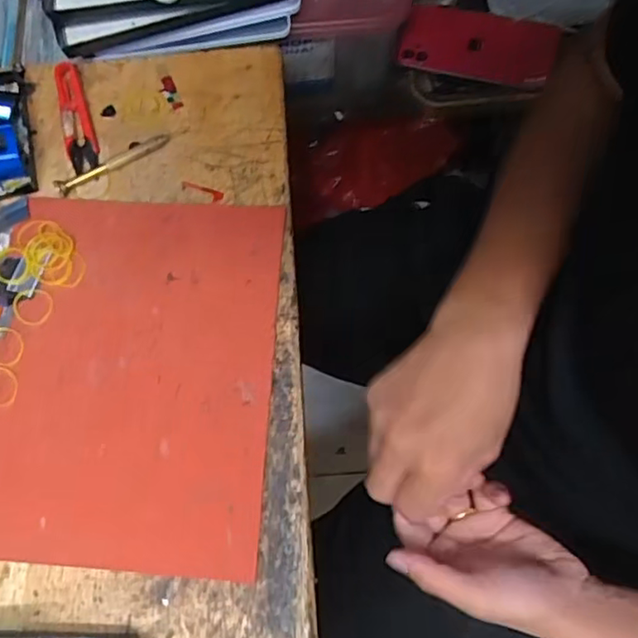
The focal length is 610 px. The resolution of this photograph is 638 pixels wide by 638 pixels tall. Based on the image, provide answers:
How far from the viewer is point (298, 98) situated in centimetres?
64.4

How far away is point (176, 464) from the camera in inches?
15.92

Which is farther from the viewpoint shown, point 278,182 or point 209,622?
point 278,182

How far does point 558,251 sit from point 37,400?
36.4cm

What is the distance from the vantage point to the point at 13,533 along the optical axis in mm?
396

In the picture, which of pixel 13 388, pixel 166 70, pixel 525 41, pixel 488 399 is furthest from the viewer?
pixel 525 41

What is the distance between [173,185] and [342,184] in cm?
48.8

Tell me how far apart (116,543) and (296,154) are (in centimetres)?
63.4

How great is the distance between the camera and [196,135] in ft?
1.531

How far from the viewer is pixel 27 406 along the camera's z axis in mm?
416

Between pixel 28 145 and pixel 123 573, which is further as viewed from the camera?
pixel 28 145

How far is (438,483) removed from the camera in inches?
14.53

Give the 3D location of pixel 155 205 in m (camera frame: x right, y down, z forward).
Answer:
(-0.123, -0.086, 0.453)

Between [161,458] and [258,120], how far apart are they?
0.855 feet

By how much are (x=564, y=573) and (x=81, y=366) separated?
1.177ft

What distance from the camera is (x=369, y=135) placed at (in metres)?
0.861

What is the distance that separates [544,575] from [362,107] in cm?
48.8

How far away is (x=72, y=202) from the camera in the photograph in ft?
1.487

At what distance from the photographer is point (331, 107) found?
661 millimetres

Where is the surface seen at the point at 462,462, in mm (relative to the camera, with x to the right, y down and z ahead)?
(85, 84, 366)

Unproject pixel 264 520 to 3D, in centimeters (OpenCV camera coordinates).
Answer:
(-3.6, 13.1, 40.1)

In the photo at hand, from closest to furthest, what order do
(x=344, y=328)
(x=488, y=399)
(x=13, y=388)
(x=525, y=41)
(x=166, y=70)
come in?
(x=488, y=399) → (x=13, y=388) → (x=166, y=70) → (x=525, y=41) → (x=344, y=328)
